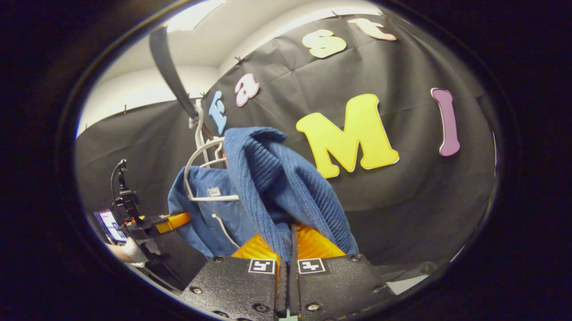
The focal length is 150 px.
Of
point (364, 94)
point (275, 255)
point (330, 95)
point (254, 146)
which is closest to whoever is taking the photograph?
point (275, 255)

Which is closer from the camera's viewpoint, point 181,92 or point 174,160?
point 181,92

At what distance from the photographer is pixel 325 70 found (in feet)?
1.609

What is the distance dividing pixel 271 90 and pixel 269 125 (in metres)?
0.224

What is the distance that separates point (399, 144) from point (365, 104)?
205 mm

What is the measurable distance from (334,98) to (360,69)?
203 millimetres

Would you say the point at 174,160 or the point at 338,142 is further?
the point at 174,160

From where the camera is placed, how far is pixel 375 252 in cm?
46.7

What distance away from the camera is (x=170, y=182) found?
97.8cm

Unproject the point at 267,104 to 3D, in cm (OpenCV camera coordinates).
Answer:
(-10.5, -35.2, 68.6)

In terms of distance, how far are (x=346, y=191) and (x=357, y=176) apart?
3.19 inches

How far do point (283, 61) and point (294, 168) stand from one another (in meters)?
0.802

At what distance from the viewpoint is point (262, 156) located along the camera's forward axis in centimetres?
12.2

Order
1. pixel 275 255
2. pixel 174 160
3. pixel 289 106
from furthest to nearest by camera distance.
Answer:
pixel 174 160 > pixel 289 106 > pixel 275 255

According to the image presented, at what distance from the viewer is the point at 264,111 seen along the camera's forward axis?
0.696 metres

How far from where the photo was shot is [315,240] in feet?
0.320

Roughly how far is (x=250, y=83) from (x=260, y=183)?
862 millimetres

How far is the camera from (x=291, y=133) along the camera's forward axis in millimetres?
620

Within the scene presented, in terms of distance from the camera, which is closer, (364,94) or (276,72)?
(364,94)

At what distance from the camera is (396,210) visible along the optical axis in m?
0.416

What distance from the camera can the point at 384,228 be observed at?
1.461 feet

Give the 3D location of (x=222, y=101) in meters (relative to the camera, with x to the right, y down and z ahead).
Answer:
(-0.473, -0.525, 0.883)

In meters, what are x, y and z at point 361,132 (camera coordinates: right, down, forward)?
(0.265, -0.128, 0.451)
